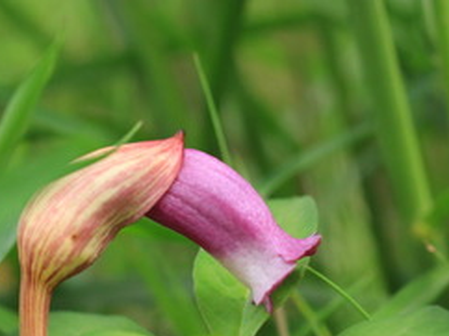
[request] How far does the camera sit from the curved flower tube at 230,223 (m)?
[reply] 0.242
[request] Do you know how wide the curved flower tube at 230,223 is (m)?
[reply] 0.011
